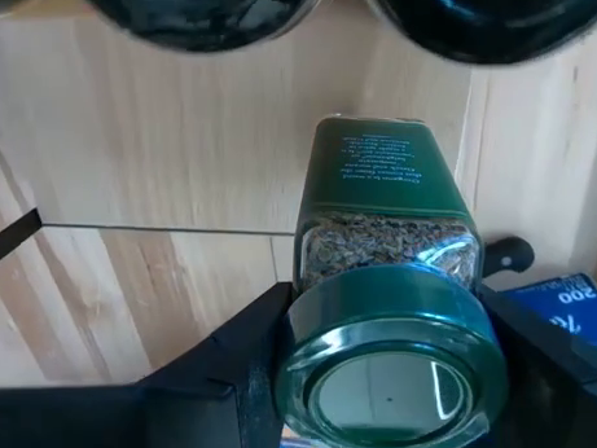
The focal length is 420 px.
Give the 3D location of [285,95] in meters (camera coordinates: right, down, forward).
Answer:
(-0.006, -0.066, 0.216)

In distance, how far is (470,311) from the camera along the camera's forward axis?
0.068m

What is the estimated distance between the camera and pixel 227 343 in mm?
72

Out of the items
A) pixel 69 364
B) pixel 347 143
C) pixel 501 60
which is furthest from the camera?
pixel 69 364

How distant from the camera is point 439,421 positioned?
0.246 feet

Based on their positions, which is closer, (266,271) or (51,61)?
(51,61)

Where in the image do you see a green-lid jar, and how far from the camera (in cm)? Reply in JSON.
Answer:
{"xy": [389, 285], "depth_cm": 7.1}

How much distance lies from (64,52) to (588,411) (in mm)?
255

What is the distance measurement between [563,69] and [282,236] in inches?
6.85

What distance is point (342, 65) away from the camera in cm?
20.5

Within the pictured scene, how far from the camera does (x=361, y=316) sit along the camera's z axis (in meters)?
0.067

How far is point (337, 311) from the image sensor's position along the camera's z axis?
70mm

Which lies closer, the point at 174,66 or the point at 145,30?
the point at 145,30

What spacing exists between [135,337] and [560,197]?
294 mm

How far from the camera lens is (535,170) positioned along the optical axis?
0.218 m

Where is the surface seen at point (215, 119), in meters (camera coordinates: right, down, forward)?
(-0.043, -0.055, 0.227)

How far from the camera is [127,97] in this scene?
8.96 inches

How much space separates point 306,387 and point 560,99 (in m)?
0.204
